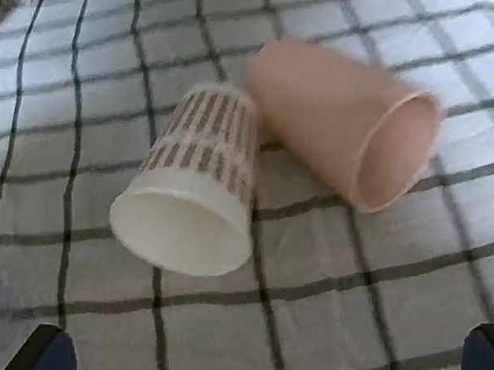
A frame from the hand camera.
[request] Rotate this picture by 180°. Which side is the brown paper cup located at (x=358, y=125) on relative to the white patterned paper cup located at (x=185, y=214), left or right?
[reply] left
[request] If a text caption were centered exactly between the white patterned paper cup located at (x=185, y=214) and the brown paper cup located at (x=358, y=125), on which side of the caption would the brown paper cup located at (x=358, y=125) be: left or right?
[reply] right
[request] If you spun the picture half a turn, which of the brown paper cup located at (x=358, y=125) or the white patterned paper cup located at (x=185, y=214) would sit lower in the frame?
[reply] the brown paper cup
